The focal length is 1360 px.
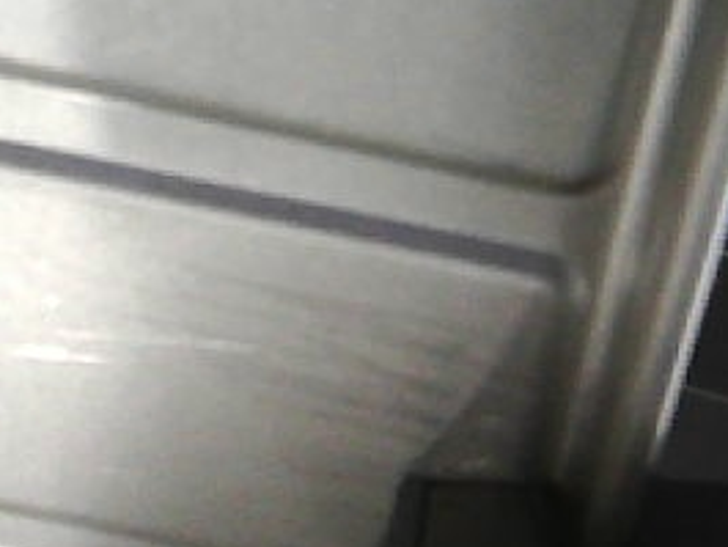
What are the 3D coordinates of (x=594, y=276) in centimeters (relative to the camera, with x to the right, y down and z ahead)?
(2.0, 0.0, 11.6)

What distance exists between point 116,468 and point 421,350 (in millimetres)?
33

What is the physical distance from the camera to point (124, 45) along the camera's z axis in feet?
0.389

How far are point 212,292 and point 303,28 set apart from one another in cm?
2.6

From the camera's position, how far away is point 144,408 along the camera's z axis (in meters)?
0.131

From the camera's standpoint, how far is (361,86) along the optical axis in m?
0.116

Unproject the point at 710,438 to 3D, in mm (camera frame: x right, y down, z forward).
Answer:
(63, 31, 246)

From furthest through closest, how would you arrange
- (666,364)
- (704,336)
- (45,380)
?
(704,336) > (45,380) > (666,364)

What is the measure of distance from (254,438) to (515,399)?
0.084ft

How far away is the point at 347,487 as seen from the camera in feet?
0.429

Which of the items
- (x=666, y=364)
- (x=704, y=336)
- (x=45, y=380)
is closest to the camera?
(x=666, y=364)

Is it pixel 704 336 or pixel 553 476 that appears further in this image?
pixel 704 336

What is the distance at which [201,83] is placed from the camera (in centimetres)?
11.9

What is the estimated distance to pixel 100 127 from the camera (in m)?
0.122

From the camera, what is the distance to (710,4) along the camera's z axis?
0.104 meters

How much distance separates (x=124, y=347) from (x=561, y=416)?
0.041m

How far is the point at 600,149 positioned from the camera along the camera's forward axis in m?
0.114

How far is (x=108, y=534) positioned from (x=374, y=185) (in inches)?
1.79

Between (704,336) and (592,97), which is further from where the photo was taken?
(704,336)

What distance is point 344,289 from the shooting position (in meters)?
0.122

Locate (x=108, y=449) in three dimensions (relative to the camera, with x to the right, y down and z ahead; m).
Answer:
(-0.024, 0.016, 0.134)

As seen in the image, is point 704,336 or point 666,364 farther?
point 704,336

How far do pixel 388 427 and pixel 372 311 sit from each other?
0.038ft
